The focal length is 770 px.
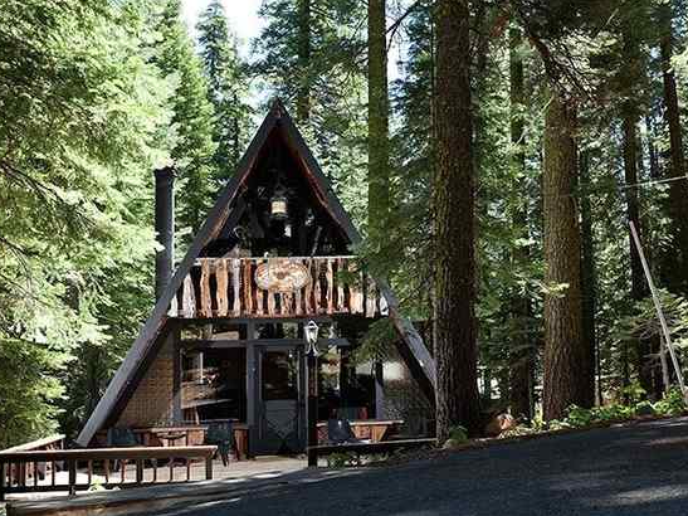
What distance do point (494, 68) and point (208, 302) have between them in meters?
6.64

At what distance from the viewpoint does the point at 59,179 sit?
1075 cm

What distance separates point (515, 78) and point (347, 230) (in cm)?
403

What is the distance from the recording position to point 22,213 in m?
9.72

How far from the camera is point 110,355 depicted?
20.7m

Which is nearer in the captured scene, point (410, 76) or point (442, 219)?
point (442, 219)

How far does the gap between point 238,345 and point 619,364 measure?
14.5 m

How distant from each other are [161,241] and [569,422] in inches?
418

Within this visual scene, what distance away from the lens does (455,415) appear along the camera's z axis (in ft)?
26.5

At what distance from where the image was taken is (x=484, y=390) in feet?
83.0

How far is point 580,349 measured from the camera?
9793 mm

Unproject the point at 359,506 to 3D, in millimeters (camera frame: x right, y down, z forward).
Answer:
(97, 1601, 4935)

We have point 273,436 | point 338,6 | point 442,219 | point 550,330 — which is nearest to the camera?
point 442,219

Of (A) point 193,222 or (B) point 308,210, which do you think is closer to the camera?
(B) point 308,210

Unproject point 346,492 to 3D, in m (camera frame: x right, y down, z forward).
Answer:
(0.02, 1.69, 5.52)

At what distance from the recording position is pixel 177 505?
5.77 meters

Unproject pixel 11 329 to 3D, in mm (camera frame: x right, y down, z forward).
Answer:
(-4697, 1005, 10825)

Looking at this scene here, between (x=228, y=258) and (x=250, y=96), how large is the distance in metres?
14.0

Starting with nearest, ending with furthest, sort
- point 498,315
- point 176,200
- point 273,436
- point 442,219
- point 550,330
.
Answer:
point 442,219 < point 550,330 < point 273,436 < point 498,315 < point 176,200

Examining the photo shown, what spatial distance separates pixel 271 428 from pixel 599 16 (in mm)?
9554

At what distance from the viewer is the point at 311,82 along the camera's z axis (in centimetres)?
953

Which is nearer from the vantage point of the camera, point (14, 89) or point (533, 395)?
point (14, 89)

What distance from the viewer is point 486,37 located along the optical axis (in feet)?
31.0
